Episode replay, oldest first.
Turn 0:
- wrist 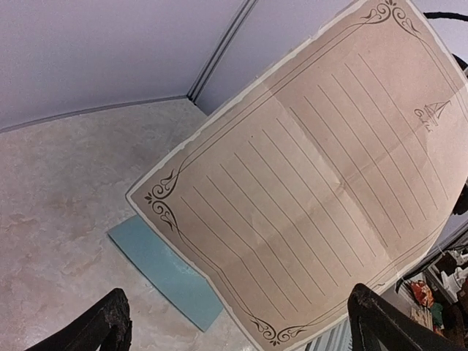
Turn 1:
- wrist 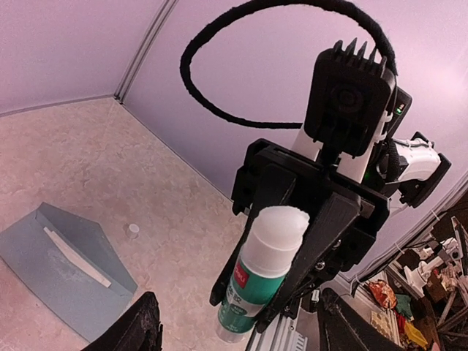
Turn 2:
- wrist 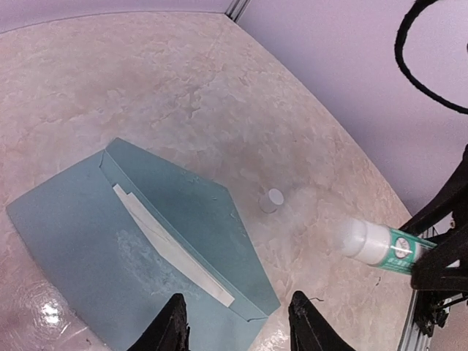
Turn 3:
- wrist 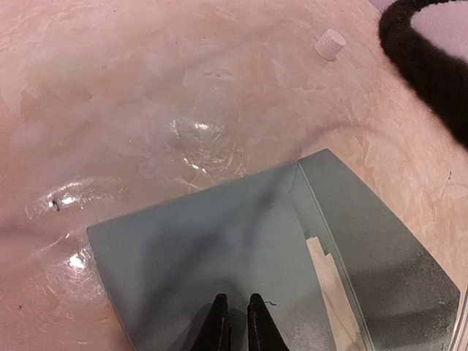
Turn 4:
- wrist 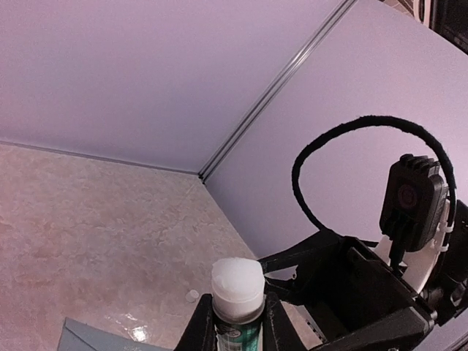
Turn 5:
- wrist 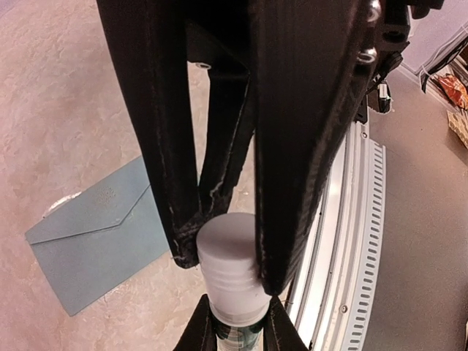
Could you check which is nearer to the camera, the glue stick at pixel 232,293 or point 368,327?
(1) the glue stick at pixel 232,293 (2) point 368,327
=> 1
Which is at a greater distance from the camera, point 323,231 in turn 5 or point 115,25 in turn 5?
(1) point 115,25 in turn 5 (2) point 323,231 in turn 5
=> 2
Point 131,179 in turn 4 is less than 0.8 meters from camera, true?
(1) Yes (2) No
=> 1
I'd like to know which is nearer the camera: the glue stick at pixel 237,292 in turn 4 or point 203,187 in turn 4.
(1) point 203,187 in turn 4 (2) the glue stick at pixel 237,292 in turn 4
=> 2
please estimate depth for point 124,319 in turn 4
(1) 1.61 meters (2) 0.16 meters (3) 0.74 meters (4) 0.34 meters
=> 4
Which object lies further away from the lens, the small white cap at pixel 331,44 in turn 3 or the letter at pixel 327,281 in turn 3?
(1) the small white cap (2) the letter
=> 1
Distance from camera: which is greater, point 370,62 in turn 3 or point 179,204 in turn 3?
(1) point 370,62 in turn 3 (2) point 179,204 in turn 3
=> 1
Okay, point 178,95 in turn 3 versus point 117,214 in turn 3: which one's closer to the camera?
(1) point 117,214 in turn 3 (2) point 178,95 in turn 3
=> 1
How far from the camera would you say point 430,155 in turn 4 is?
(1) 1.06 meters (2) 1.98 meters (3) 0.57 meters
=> 3
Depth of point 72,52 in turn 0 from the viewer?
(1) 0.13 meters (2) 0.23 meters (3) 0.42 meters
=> 3
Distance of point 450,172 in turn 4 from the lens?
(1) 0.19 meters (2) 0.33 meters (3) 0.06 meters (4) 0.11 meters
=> 4
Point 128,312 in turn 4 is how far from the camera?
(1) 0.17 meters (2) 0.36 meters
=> 2
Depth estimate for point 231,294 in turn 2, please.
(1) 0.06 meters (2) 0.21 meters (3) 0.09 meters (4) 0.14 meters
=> 2
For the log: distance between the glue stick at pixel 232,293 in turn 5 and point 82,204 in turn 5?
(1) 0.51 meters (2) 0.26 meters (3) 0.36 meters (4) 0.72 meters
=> 2
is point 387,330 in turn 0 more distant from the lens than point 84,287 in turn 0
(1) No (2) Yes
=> 1
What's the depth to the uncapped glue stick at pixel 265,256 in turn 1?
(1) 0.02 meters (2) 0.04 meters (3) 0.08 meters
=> 3
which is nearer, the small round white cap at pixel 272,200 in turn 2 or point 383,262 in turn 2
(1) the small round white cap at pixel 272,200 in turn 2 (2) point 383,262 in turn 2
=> 2
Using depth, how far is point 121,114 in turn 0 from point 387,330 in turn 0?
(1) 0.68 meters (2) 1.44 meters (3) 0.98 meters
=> 1
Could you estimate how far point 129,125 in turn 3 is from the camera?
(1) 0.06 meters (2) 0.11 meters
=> 2
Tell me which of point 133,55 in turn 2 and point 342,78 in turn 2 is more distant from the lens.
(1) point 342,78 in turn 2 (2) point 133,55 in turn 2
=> 1
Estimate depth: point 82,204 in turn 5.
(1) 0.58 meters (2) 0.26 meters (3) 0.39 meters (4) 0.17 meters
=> 2
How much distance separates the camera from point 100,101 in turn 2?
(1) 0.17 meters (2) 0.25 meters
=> 2
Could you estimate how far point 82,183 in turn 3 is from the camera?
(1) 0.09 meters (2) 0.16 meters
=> 1
